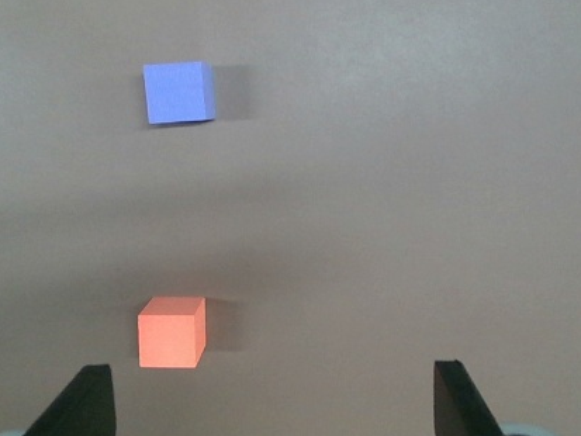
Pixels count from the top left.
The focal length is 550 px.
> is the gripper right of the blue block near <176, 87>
yes
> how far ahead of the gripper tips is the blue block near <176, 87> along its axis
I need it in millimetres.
Close to 403 mm.
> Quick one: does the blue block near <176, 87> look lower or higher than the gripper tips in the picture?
In the picture, the blue block near <176, 87> appears higher than the gripper tips.
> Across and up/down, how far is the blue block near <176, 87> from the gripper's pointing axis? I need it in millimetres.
You'd move 121 mm to the left and 101 mm up.
